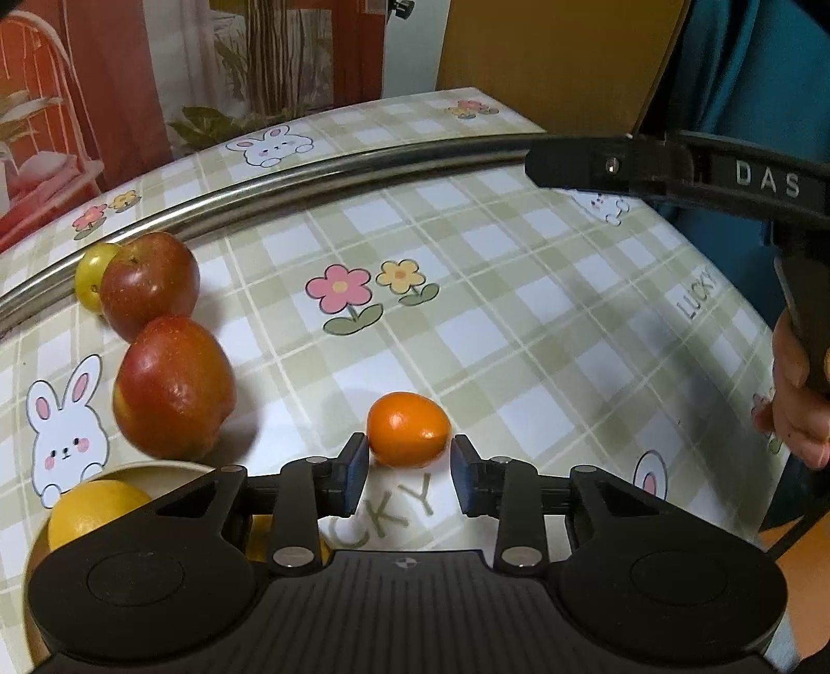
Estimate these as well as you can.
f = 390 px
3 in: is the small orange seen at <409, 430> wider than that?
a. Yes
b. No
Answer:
b. No
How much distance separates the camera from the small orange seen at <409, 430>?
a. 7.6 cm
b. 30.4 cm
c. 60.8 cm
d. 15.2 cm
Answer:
d. 15.2 cm
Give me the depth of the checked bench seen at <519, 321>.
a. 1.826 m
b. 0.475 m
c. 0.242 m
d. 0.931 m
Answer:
c. 0.242 m
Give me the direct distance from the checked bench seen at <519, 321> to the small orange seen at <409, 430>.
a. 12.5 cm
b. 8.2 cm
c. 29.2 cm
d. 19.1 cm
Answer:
a. 12.5 cm
